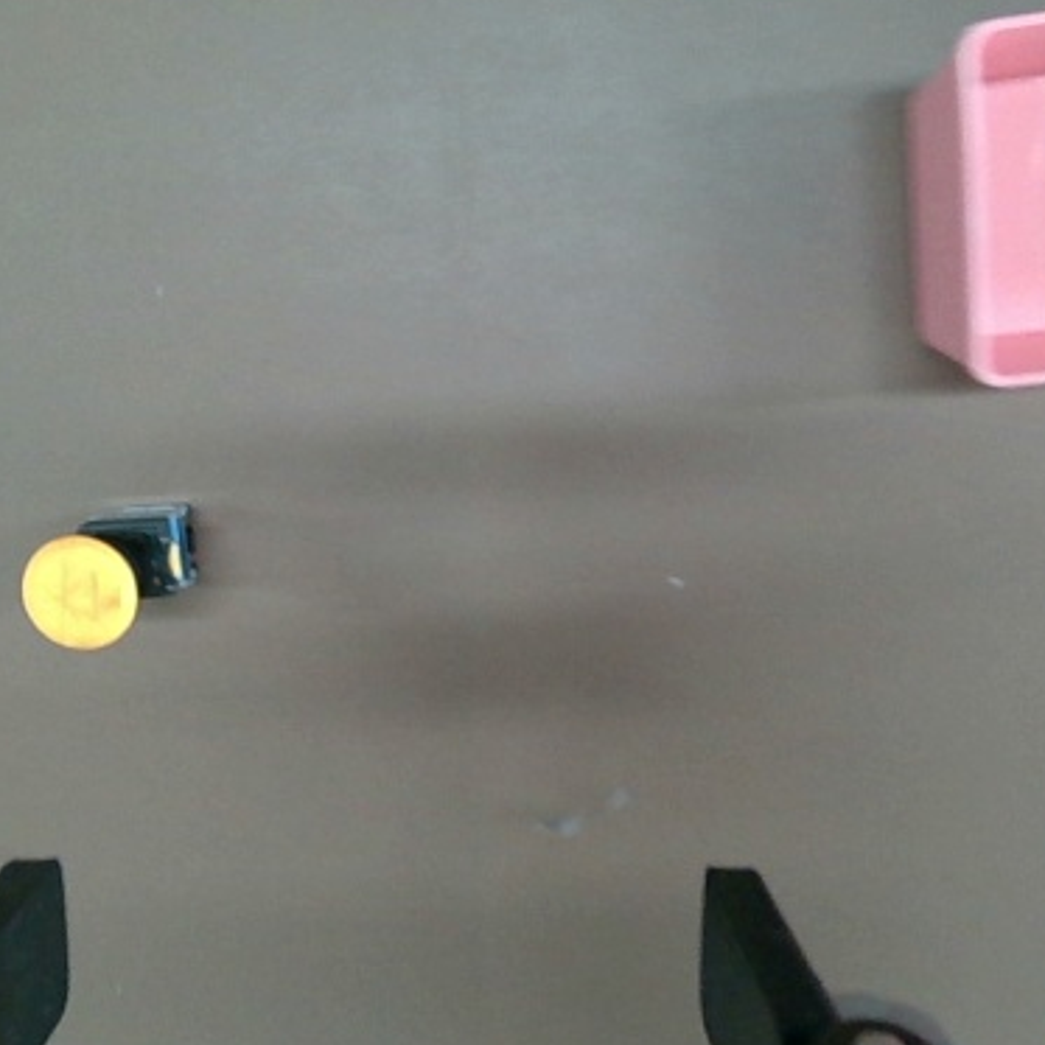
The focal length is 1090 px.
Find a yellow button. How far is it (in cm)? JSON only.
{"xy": [77, 578], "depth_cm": 36.1}
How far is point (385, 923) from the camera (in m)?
0.465
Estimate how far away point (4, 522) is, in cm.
43.9
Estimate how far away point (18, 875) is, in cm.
14.1
